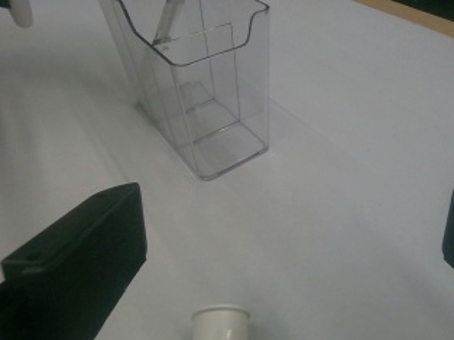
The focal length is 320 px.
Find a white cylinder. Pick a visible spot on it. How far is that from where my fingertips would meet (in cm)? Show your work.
Where the fingertips would meet: at (284, 191), depth: about 11.2 cm
White cylinder: at (220, 320), depth: about 13.2 cm
Forward = object depth - fingertip depth = 13.2 - 11.2 = 2.0 cm
Right of the fingertips: about -2.5 cm
Down from the fingertips: about 5.6 cm
Distance = sqrt(forward^2 + right^2 + down^2) = sqrt(2.0^2 + (-2.5)^2 + 5.6^2) = 6.5 cm
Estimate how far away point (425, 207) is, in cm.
20.3
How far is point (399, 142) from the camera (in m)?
0.25
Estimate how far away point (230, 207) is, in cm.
20.4
